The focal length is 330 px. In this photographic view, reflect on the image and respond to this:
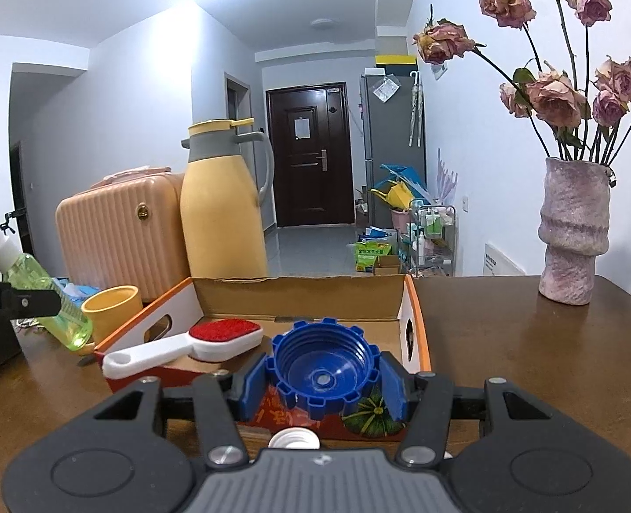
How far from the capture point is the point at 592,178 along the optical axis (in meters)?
0.351

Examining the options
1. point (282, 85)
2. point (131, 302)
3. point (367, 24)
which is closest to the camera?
point (131, 302)

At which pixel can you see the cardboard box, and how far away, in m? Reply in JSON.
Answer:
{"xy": [301, 292], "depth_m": 0.457}

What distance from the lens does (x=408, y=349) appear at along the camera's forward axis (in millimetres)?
329

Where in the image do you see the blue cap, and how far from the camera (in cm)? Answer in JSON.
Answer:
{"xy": [323, 369], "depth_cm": 15.3}

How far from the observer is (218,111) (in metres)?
3.048

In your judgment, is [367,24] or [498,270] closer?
[498,270]

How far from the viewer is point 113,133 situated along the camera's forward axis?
2.601m

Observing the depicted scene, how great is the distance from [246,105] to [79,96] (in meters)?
2.149

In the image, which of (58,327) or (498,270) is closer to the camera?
(58,327)

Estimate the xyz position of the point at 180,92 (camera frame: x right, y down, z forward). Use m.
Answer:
(-1.182, -1.456, 2.446)

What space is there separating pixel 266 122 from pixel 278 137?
0.306 m

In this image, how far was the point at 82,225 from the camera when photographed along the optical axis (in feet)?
1.692

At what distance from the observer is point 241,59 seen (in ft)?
11.714

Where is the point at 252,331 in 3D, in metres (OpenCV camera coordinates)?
(-0.076, 0.089, 0.382)

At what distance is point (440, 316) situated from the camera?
1.471ft

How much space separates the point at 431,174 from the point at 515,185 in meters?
1.575

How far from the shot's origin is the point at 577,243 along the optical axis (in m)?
0.386

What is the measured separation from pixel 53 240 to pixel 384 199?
3.773 meters
